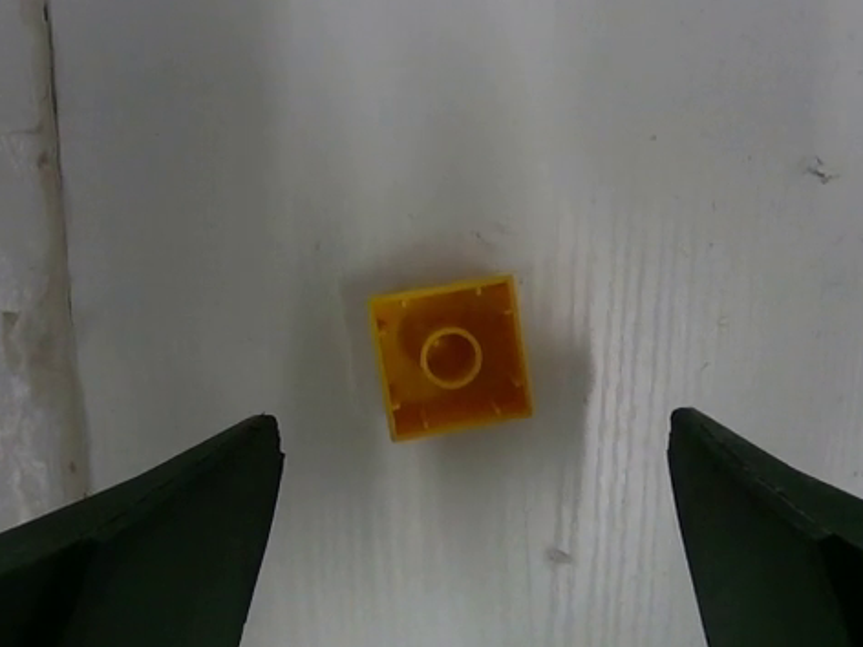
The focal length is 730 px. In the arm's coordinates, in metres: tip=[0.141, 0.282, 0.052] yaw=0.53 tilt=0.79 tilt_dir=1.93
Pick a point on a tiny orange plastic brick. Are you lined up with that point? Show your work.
Tiny orange plastic brick: at (448, 340)
Going straight down, the gripper lands at: (469, 422)
Gap right in the picture: about -0.004 m
Gap up in the picture: about 0.017 m
Picture right, in the arm's axes = (cos(yaw), sin(yaw)) = (cos(0.53), sin(0.53)) = (0.863, 0.506)
Picture up, in the arm's axes = (-sin(yaw), cos(yaw)) = (-0.506, 0.863)
Move = gap right * picture right + gap up * picture up = -0.004 * (0.863, 0.506) + 0.017 * (-0.506, 0.863) = (-0.012, 0.013) m
New position = tip + move = (0.141, 0.282) + (-0.012, 0.013) = (0.129, 0.295) m
Distance to move = sqrt((-0.012)^2 + 0.013^2) = 0.018 m
Lined up (within 0.02 m)? 0.018 < 0.02, so yes
